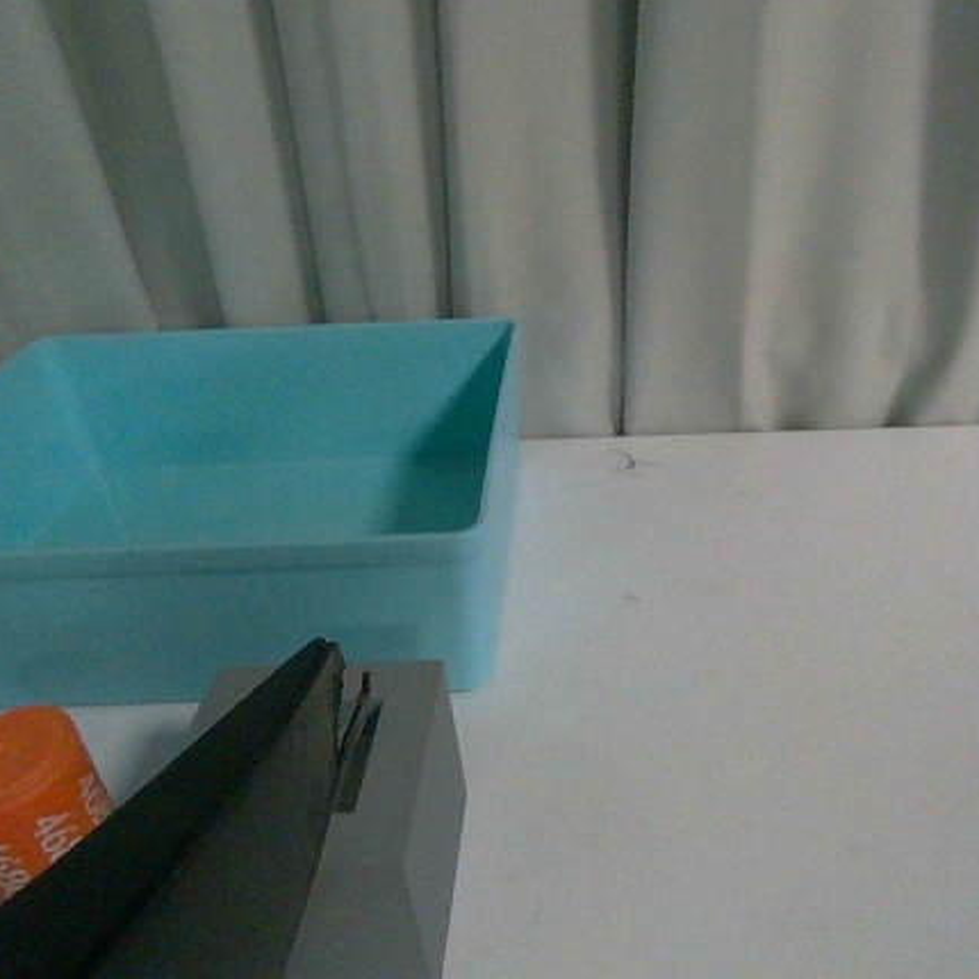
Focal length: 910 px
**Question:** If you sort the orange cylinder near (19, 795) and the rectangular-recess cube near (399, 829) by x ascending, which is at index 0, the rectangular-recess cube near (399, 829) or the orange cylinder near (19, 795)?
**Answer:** the orange cylinder

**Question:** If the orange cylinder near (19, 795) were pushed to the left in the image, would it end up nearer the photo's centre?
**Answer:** no

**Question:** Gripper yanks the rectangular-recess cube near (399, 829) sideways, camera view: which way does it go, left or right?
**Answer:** right

